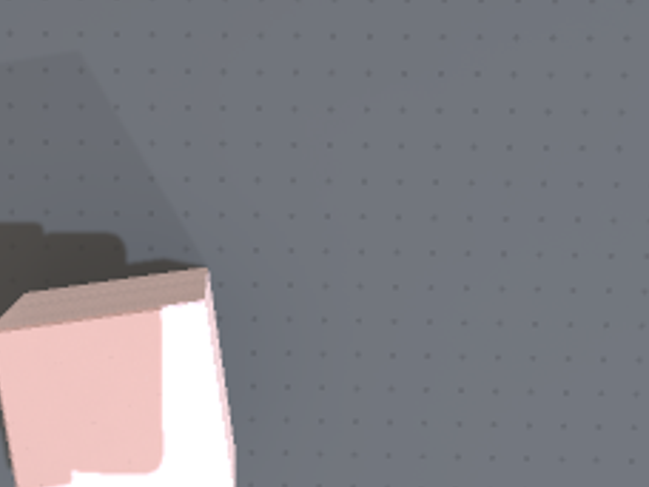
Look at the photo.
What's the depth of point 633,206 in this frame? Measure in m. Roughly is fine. 0.31 meters
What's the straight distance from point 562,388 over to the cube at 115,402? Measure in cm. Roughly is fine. 13 centimeters
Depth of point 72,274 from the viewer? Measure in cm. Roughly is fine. 30 centimeters
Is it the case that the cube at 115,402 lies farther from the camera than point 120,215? No
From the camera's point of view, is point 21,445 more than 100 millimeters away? Yes
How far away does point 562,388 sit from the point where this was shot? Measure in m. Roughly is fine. 0.31 meters
